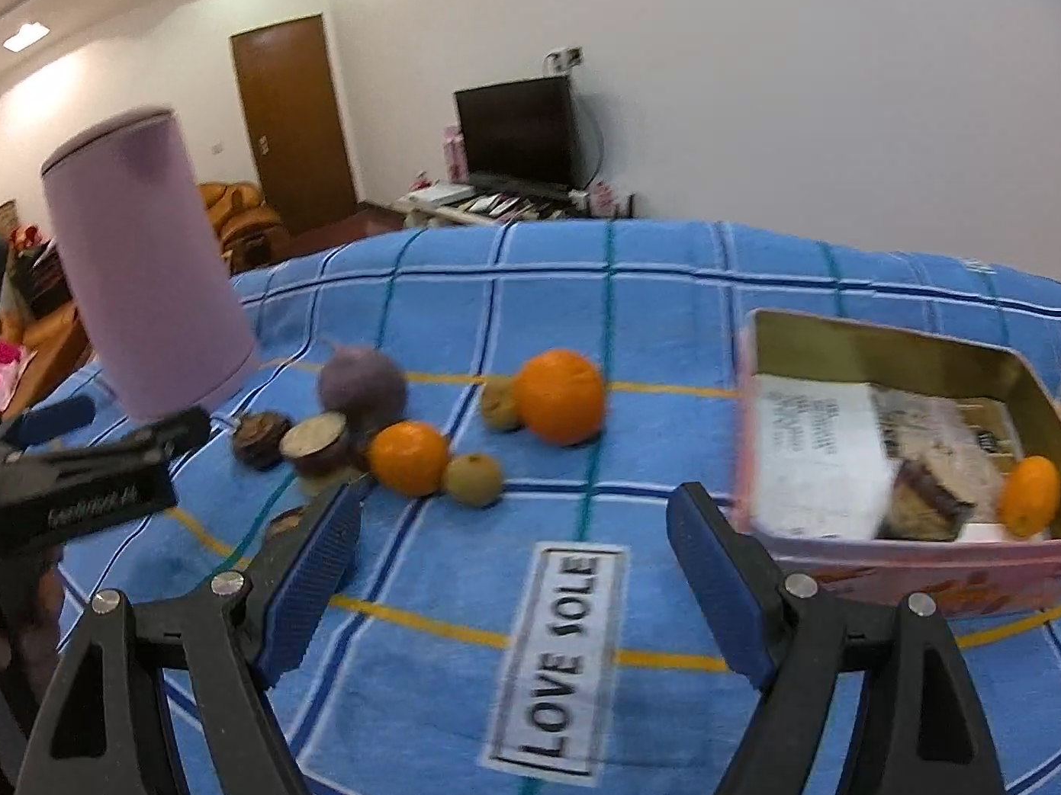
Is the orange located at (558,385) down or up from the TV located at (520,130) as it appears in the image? Down.
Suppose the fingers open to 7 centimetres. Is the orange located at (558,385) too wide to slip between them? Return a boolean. False
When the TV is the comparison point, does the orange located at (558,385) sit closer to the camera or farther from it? Closer.
